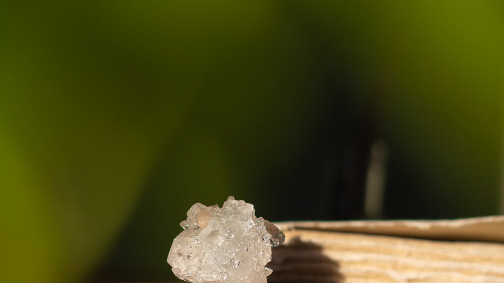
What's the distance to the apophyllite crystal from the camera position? 0.402m
